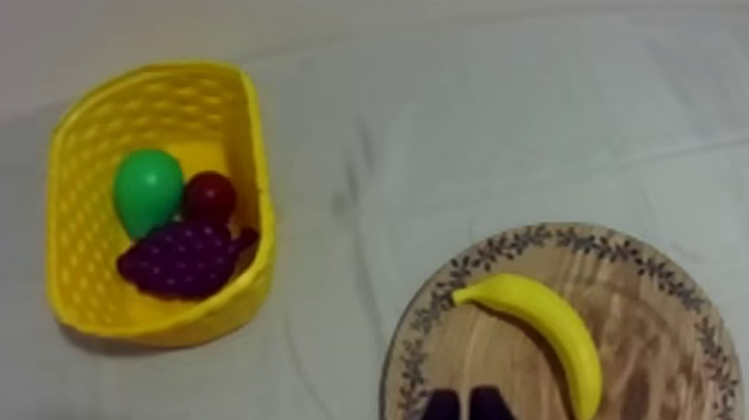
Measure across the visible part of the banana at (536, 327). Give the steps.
Actual size ≈ 14.4 cm
Edges: (485, 277), (602, 391)
Size in pixels = √((602 - 485)² + (391 - 277)²) = 163 px
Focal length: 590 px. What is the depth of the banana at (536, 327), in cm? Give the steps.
Depth = focal length × actual size / size in pixels = 590 × 14.4 / 163 = 52.1 cm
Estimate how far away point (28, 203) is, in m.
0.519
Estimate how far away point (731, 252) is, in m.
0.564
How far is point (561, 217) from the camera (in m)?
0.574
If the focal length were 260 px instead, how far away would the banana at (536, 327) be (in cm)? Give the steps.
Depth = focal length × actual size / size in pixels = 260 × 14.4 / 163 = 23.0 cm
